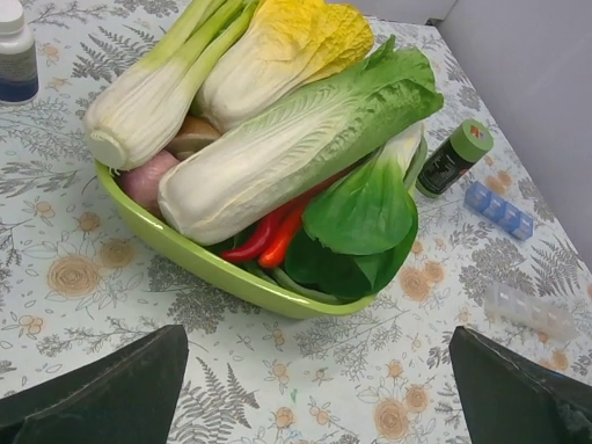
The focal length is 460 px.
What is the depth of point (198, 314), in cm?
42.0
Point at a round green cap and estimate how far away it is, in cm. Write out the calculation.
Location: (473, 142)
Edge pixels: (459, 128), (484, 153)
Size in pixels = sqrt((484 - 459)**2 + (153 - 128)**2) = 35 px
Actual size ~ 4.4 cm
Depth = focal length * actual size / size in pixels = 460 * 4.4 / 35 = 57.8 cm
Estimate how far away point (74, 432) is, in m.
0.083
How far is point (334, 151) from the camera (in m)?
0.386
